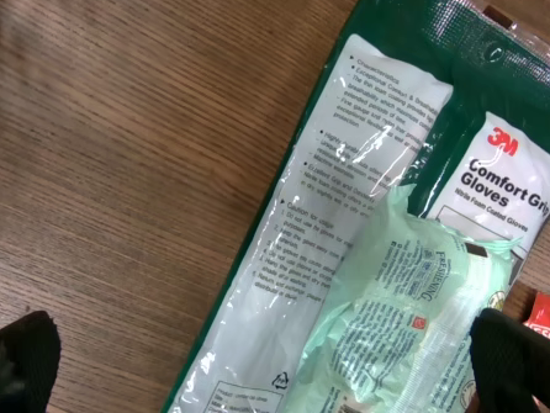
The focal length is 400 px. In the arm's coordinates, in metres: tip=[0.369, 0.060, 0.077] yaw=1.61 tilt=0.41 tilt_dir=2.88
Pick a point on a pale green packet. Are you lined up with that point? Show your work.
Pale green packet: pixel (418, 279)
Where the gripper would land: (241, 253)
Offset right in the picture ≈ 0.064 m
Offset up in the picture ≈ -0.002 m
Picture right, in the arm's axes = (cos(yaw), sin(yaw)) = (cos(1.61), sin(1.61)) = (-0.039, 0.999)
Picture up, in the arm's axes = (-sin(yaw), cos(yaw)) = (-0.999, -0.039)
Move = offset right × picture right + offset up × picture up = 0.064 × (-0.039, 0.999) + (-0.002) × (-0.999, -0.039) = (0.000, 0.064) m
Goal = tip + move = (0.369, 0.060) + (0.000, 0.064) = (0.369, 0.124) m
Length of the move = √(0.000² + 0.064²) = 0.064 m
Lined up (within 0.02 m)? 0.064 ≥ 0.02, so no
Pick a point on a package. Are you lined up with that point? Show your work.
Package: pixel (429, 67)
Where the gripper would land: (241, 253)
Offset right in the picture ≈ 0.083 m
Offset up in the picture ≈ 0.086 m
Picture right, in the arm's axes = (cos(yaw), sin(yaw)) = (cos(1.61), sin(1.61)) = (-0.039, 0.999)
Picture up, in the arm's axes = (-sin(yaw), cos(yaw)) = (-0.999, -0.039)
Move = offset right × picture right + offset up × picture up = 0.083 × (-0.039, 0.999) + 0.086 × (-0.999, -0.039) = (-0.089, 0.080) m
Goal = tip + move = (0.369, 0.060) + (-0.089, 0.080) = (0.280, 0.140) m
Length of the move = √((-0.089)² + 0.080²) = 0.120 m
Lined up (within 0.02 m)? 0.120 ≥ 0.02, so no
